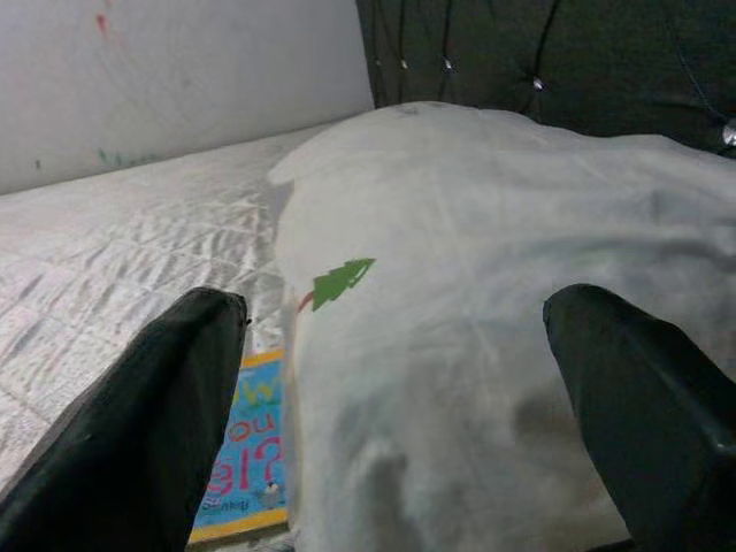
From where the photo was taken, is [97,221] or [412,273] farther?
[97,221]

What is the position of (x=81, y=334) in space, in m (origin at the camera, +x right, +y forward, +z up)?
(-0.337, 0.545, -0.073)

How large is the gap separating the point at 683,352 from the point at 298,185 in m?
0.409

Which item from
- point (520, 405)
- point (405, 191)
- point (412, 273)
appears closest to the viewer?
point (520, 405)

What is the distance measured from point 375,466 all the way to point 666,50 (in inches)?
13.34

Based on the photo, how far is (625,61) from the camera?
14.54 inches

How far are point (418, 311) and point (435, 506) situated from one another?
0.099 m

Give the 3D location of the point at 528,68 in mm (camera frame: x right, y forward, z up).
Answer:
(174, 512, 222)

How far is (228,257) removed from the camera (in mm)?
676

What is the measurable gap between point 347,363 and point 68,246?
794 mm

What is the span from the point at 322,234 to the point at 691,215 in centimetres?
22.6

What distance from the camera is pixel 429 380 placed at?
237 millimetres

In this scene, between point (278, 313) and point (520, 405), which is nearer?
point (520, 405)

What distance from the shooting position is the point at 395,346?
244 millimetres

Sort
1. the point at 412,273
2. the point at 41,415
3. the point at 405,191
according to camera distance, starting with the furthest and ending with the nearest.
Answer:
1. the point at 41,415
2. the point at 405,191
3. the point at 412,273

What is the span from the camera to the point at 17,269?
0.781m

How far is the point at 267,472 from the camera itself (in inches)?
12.85

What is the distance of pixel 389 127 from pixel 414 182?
0.135 m

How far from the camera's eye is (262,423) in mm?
368

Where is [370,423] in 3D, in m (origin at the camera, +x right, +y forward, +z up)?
(0.001, 0.240, -0.078)

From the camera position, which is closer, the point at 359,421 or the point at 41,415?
the point at 359,421

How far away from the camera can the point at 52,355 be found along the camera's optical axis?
20.27 inches

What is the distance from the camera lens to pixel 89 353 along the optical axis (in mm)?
505
